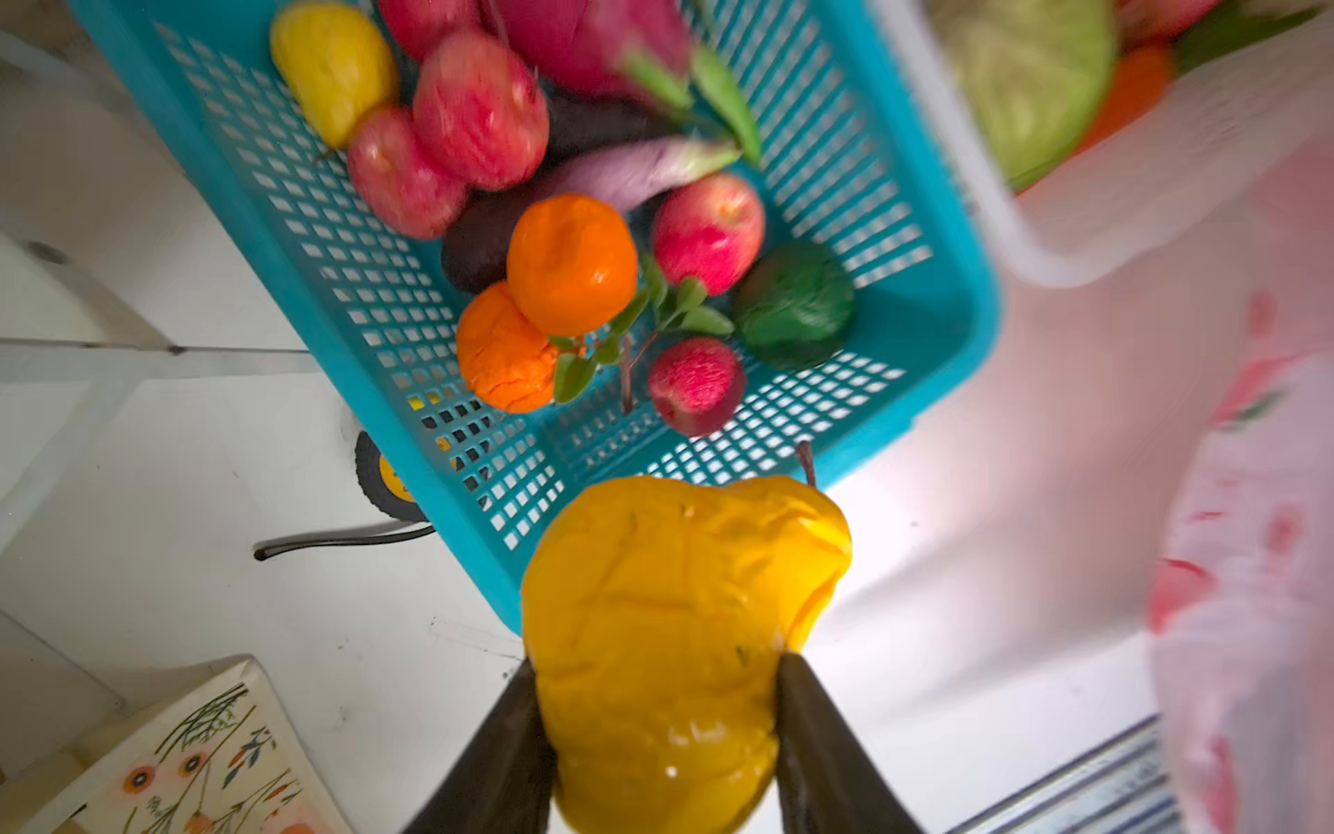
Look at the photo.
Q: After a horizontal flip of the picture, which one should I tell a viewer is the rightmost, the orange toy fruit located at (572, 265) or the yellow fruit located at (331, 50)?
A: the yellow fruit
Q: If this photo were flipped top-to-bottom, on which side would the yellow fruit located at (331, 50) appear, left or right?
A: left
